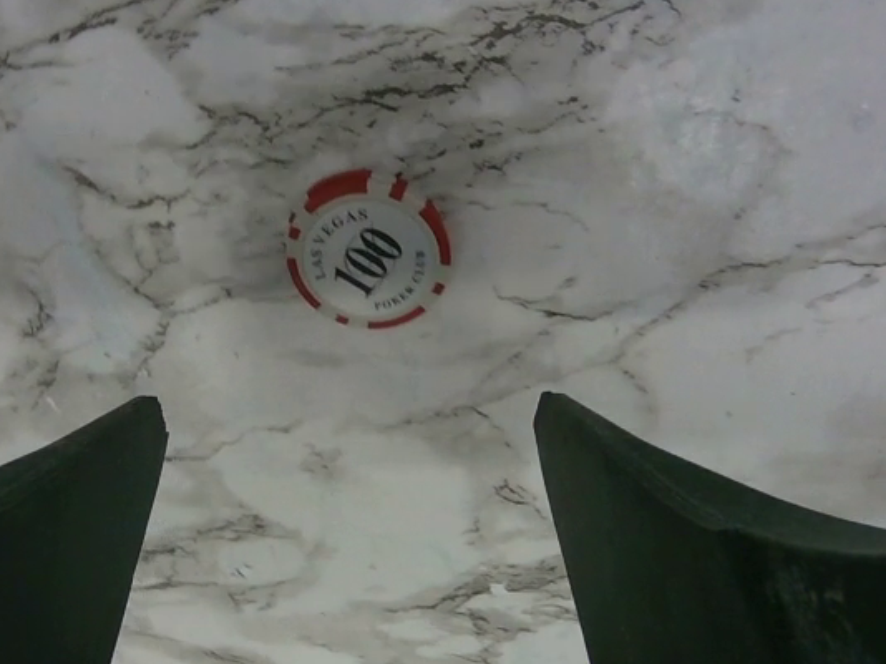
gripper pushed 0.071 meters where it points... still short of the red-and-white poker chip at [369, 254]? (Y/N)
N.
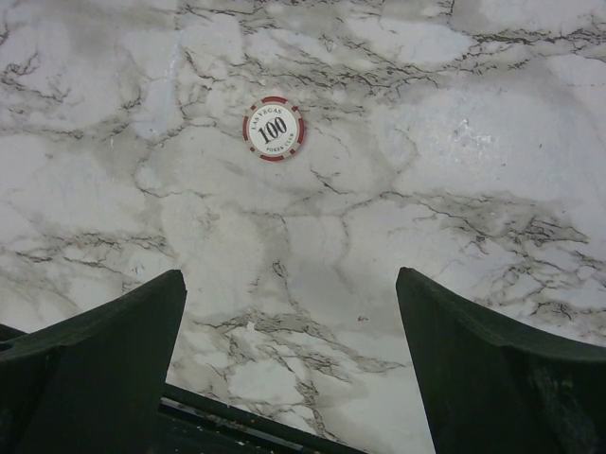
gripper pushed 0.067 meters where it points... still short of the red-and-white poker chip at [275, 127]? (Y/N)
Y.
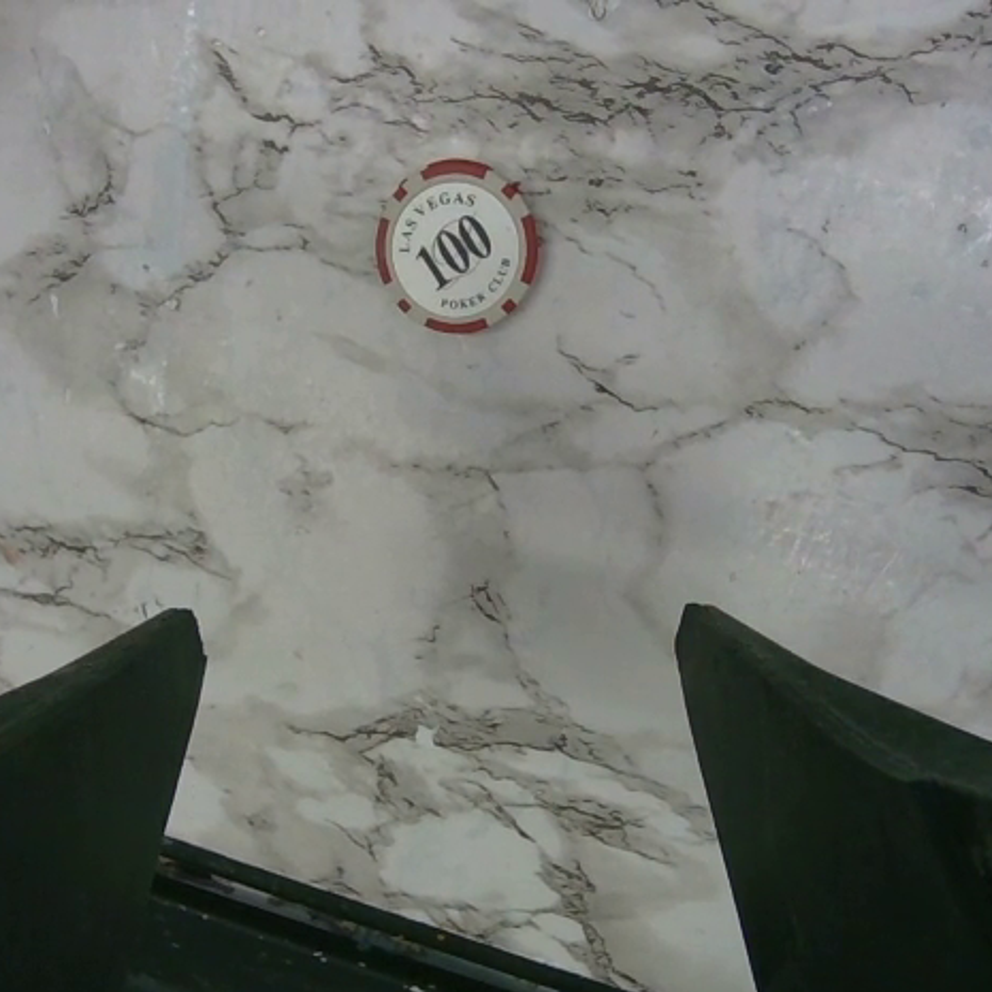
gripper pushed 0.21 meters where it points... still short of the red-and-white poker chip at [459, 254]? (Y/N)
N.
